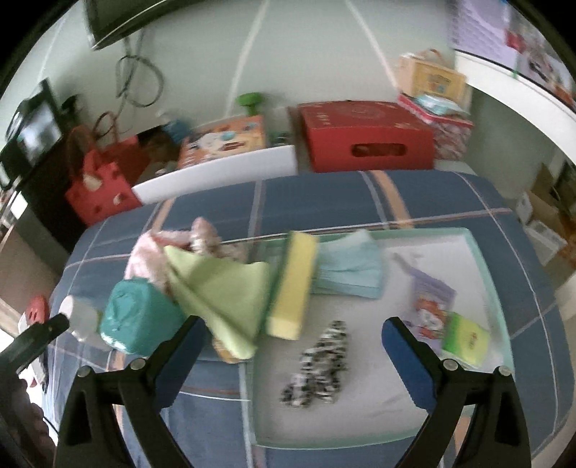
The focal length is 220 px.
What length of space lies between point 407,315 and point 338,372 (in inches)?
4.44

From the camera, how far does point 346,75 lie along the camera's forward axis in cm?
50.8

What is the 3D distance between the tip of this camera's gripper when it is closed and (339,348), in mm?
72

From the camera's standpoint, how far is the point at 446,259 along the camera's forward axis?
0.254m

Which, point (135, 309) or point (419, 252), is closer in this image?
point (135, 309)

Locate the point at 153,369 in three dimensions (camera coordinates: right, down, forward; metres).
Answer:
(-0.051, 0.043, 0.062)

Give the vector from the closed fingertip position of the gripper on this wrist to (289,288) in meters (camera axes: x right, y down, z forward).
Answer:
(-0.003, -0.007, 0.055)

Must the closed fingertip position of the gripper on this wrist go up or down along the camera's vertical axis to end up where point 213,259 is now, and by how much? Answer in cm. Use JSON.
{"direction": "up", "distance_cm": 3.0}

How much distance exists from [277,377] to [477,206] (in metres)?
0.440

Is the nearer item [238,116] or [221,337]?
[221,337]

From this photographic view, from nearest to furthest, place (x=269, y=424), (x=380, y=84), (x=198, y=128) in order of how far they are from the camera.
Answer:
1. (x=269, y=424)
2. (x=380, y=84)
3. (x=198, y=128)

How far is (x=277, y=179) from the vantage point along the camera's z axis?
1.348ft

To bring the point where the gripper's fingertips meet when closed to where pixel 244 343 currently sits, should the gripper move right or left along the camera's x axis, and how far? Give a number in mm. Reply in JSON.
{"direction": "left", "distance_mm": 44}

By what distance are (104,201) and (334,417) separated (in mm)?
728

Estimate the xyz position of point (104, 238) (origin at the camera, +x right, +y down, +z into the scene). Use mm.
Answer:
(-444, -36, 387)

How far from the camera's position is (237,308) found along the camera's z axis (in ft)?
0.752

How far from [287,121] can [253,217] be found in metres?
0.467

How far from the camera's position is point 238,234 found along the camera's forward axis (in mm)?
334

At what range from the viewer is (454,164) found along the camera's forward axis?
1.713 ft

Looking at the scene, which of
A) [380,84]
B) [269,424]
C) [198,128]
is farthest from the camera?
[198,128]

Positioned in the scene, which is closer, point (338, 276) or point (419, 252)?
point (338, 276)

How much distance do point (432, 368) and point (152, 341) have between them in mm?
234

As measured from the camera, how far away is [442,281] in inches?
9.38

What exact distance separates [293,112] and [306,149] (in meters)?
0.167

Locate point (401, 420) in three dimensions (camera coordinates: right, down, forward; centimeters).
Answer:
(11.4, 17.2, 15.9)

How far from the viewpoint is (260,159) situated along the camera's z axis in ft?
1.397

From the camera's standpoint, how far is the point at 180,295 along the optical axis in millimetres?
242
